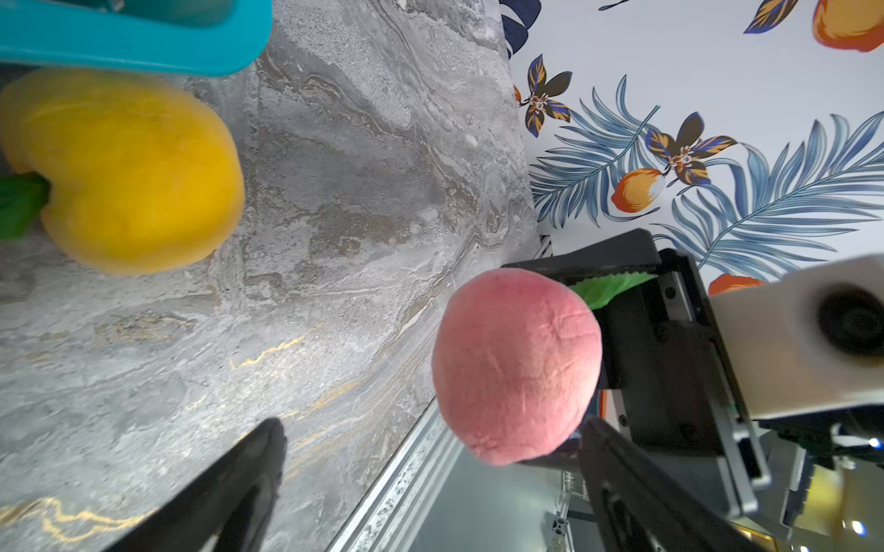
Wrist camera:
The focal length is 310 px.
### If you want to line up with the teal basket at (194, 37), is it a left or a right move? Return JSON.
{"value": "left"}

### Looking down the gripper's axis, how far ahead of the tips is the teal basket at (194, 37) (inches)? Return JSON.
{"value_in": 2.2}

